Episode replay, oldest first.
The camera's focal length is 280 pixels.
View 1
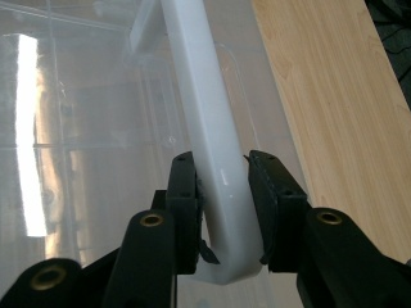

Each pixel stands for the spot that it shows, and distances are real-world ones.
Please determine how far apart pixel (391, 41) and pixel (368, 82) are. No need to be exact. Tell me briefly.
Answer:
~47 inches
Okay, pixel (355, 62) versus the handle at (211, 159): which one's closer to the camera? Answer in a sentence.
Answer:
It's the handle at (211, 159).
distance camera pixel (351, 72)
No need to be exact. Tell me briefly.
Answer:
Somewhere near 17 inches.
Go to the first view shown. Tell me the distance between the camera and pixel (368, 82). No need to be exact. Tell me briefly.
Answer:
Depth: 17 inches.
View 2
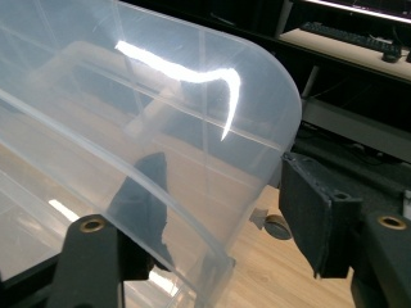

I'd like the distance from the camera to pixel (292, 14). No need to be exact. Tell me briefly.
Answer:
About 63 inches from the camera.
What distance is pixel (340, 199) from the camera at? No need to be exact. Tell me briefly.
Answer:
Around 3 inches.
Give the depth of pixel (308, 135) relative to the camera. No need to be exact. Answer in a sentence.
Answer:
The camera is 82 inches from pixel (308, 135).
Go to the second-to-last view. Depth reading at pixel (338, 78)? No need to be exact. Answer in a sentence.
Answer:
It's about 16 inches away.
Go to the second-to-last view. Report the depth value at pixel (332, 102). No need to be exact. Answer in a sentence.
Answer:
The camera is 16 inches from pixel (332, 102).
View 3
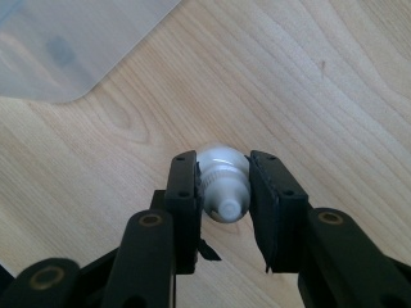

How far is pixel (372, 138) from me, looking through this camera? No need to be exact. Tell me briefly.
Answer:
6 inches, roughly.
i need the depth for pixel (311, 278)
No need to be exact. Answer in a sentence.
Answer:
It's 3 inches away.
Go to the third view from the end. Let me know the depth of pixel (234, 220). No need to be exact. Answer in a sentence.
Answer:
Its depth is about 3 inches.
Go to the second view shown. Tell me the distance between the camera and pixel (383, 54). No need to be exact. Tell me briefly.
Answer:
Close to 45 inches.
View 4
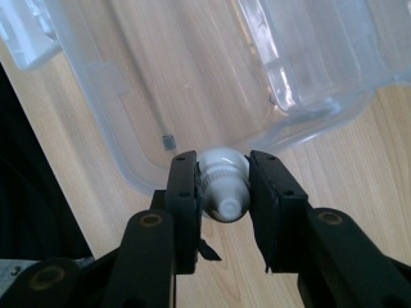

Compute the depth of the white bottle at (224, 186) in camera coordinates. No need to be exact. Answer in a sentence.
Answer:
I'd say 4 inches.
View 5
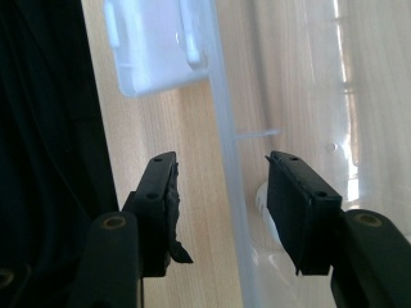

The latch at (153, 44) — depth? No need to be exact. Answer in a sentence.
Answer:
It's about 5 inches away.
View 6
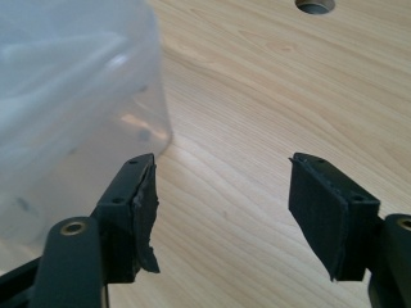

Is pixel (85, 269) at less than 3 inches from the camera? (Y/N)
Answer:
Y.
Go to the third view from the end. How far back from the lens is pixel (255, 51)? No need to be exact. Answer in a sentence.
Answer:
The camera is 11 inches from pixel (255, 51).
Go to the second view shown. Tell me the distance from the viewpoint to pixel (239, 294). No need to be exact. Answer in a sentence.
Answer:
The camera is 13 inches from pixel (239, 294).
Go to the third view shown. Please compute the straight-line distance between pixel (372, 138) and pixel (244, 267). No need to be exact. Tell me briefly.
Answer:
Estimated: 4 inches.
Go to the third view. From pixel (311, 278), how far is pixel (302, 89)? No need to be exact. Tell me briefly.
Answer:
roughly 5 inches
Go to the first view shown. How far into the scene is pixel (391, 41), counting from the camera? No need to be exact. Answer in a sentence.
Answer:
The depth is 52 inches.
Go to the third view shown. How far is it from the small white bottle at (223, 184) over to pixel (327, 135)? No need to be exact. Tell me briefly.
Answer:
Around 4 inches.
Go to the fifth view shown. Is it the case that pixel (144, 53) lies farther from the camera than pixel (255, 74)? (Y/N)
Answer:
N.
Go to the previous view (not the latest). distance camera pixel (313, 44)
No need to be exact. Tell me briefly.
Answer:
7 inches from the camera.
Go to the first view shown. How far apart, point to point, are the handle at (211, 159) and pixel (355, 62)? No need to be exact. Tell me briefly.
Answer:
Around 17 inches, point to point.
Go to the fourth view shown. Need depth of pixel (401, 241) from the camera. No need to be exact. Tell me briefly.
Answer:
13 inches or so.
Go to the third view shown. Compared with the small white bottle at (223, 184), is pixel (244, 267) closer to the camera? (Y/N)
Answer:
N.
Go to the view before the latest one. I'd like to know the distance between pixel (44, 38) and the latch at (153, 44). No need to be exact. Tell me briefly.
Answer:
Somewhere around 5 inches.
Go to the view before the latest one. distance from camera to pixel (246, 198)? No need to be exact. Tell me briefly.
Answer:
Around 8 inches.
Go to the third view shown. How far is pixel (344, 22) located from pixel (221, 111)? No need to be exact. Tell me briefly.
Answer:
Close to 3 inches.
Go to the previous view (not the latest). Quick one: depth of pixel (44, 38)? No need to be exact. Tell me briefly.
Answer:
Approximately 8 inches.
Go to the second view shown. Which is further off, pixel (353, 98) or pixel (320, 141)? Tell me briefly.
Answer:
Pixel (320, 141).
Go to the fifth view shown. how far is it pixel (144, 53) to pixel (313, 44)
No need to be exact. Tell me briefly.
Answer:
roughly 5 inches
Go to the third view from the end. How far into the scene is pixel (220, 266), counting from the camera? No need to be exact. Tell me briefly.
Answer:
Looks like 12 inches.
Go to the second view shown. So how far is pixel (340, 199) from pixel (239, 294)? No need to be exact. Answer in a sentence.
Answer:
I get 12 inches.
